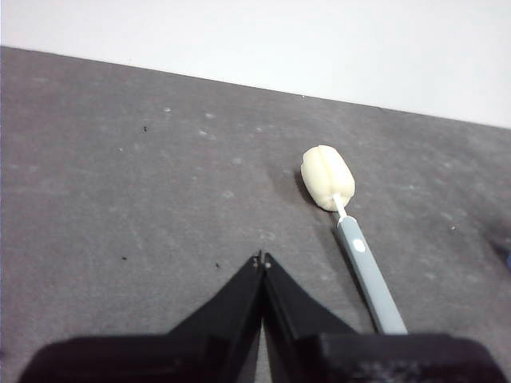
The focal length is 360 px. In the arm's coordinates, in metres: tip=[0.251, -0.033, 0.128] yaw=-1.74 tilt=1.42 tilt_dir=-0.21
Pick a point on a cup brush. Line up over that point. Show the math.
Cup brush: at (351, 235)
Spot straight below the gripper: below the picture
Gap right in the picture ~ 0.109 m
Gap up in the picture ~ 0.174 m
Picture right, in the arm's axes = (cos(yaw), sin(yaw)) = (cos(-1.74), sin(-1.74)) = (-0.168, -0.986)
Picture up, in the arm's axes = (-sin(yaw), cos(yaw)) = (0.986, -0.168)
Move = gap right * picture right + gap up * picture up = 0.109 * (-0.168, -0.986) + 0.174 * (0.986, -0.168) = (0.153, -0.137) m
New position = tip + move = (0.251, -0.033) + (0.153, -0.137) = (0.404, -0.170) m
Distance to move = sqrt(0.153**2 + (-0.137)**2) = 0.205 m
Lined up already (within 0.02 m)? 0.205 >= 0.02, so no
